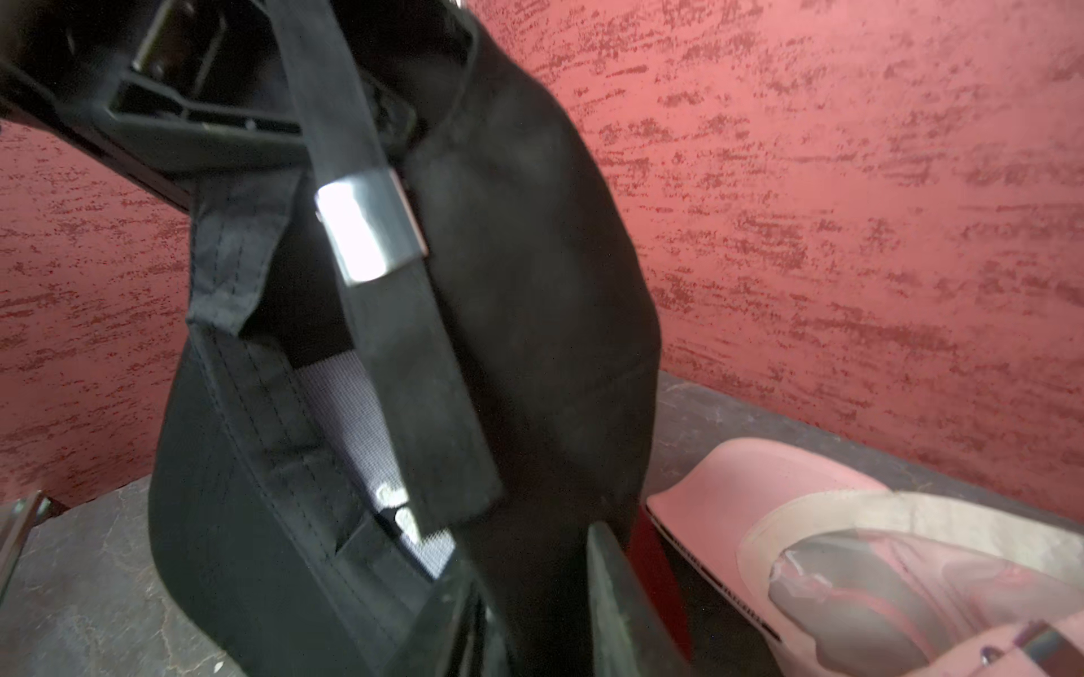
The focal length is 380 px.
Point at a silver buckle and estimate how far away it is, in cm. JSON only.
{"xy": [370, 228], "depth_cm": 8.1}
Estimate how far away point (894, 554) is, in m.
0.299
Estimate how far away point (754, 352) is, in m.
0.480
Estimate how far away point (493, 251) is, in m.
0.090
